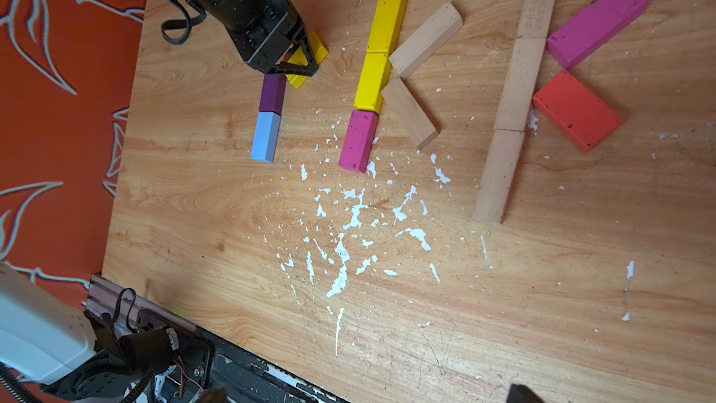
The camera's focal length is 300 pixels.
Should the camera swing left or right to bring the red block at pixel (568, 103) toward the centre of the view?
Options: left | right

right

If you reflected this image in a mirror held along its side edge, would the reflection show the small yellow block at pixel (375, 66) to the right or left of the red block at pixel (568, 103)?
Options: left | right

right

If this photo were mirrored by mistake, on which side of the small yellow block at pixel (375, 66) would the light blue block at pixel (266, 134) appear, right or left?
Options: right | left

right

